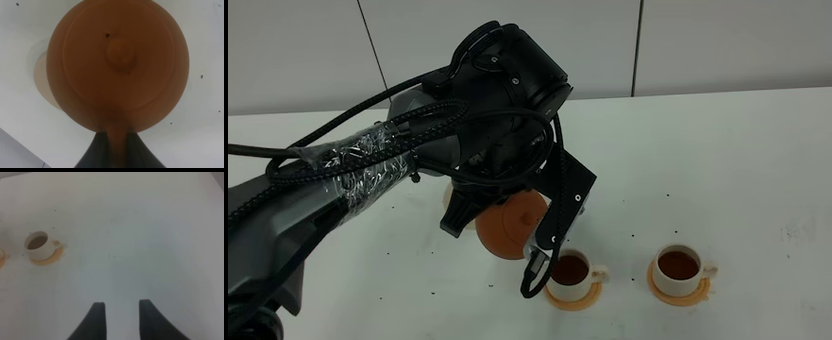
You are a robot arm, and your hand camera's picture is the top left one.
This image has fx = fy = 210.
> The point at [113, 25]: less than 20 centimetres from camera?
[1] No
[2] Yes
[2] Yes
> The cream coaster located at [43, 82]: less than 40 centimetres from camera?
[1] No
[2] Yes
[2] Yes
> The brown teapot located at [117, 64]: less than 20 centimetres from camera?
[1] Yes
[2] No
[1] Yes
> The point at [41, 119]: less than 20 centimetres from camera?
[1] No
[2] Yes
[1] No
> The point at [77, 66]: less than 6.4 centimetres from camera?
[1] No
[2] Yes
[1] No
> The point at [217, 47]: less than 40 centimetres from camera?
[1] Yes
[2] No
[1] Yes
